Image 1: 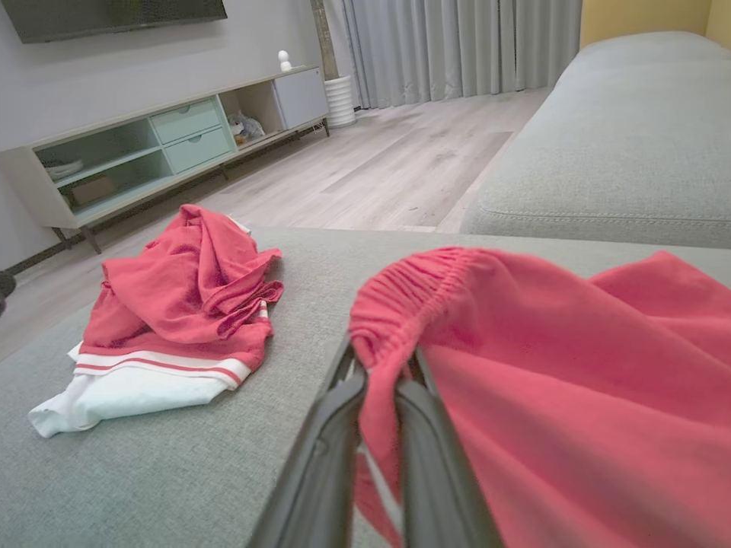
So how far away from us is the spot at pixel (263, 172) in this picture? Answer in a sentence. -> It's about 2.46 metres away.
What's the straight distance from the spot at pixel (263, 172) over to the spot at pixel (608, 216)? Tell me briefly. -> Best guess: 2.30 metres.
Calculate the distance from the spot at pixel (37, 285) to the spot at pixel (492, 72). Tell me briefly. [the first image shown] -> Close to 3.44 metres.
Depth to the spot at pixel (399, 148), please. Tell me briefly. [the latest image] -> Roughly 2.31 metres.
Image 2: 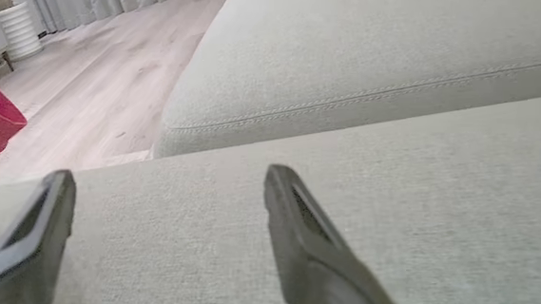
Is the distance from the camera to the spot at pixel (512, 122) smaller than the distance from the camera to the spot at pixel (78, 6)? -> Yes
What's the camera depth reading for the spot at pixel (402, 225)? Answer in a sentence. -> I'd estimate 0.26 metres.
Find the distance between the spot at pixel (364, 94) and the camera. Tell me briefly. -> 0.53 metres from the camera.
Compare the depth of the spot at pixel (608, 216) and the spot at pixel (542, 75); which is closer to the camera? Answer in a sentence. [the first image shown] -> The closer one is the spot at pixel (608, 216).
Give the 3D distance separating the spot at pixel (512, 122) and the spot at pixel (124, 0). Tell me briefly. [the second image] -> Roughly 3.74 metres.
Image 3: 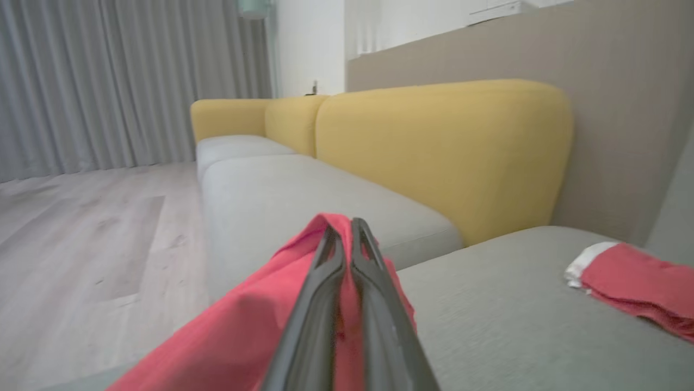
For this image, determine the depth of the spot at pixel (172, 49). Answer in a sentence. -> The depth is 2.78 metres.
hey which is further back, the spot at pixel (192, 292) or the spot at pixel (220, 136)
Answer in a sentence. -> The farther one is the spot at pixel (220, 136).
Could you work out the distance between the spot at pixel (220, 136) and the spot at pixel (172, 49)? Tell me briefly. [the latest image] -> ~1.37 metres
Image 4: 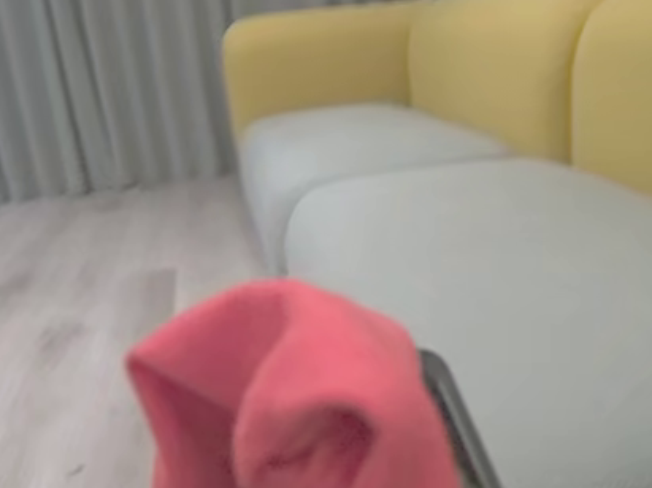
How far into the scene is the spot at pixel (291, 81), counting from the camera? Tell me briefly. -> 2.74 metres or so.
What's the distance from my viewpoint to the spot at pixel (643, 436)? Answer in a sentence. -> The spot at pixel (643, 436) sits about 0.55 metres away.
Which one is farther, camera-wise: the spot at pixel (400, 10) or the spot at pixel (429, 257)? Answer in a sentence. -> The spot at pixel (400, 10) is further away.
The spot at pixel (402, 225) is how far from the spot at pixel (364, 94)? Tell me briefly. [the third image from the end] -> Roughly 0.29 metres in a straight line.
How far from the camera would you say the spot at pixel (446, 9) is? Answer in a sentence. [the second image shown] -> It's about 0.61 metres away.
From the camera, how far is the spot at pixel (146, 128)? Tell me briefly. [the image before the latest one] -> Looks like 2.83 metres.
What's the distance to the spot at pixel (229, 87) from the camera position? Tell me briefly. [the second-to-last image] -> About 3.14 metres from the camera.
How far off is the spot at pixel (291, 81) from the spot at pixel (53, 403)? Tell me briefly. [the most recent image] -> Approximately 1.54 metres.
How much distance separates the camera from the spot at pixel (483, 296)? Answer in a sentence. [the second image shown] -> Its depth is about 0.21 metres.
